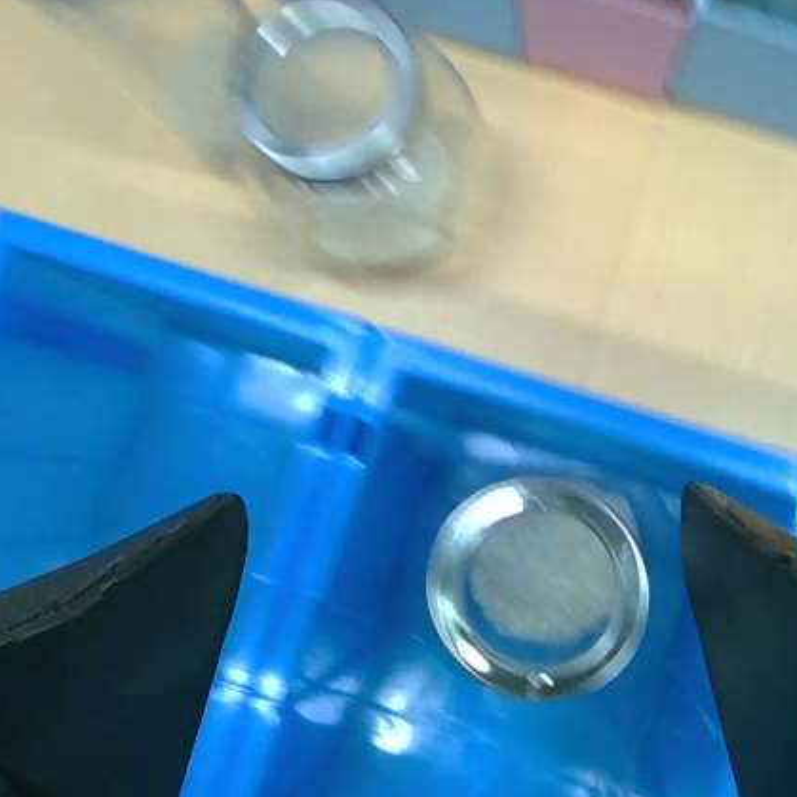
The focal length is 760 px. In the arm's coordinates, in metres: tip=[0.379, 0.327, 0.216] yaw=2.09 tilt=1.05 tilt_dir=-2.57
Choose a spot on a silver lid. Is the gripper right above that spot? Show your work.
Silver lid: at (299, 23)
Where the gripper would land: (496, 519)
Offset right in the image: about -0.068 m
Offset up in the image: about 0.176 m
Image right, in the arm's axes = (cos(yaw), sin(yaw)) = (cos(2.09), sin(2.09)) = (-0.496, 0.868)
Image up, in the arm's axes = (-sin(yaw), cos(yaw)) = (-0.868, -0.496)
Move = offset right * image right + offset up * image up = -0.068 * (-0.496, 0.868) + 0.176 * (-0.868, -0.496) = (-0.119, -0.146) m
New position = tip + move = (0.379, 0.327) + (-0.119, -0.146) = (0.260, 0.181) m
Length of the move = sqrt((-0.119)^2 + (-0.146)^2) = 0.188 m
Lined up (within 0.02 m)? 0.188 >= 0.02, so no
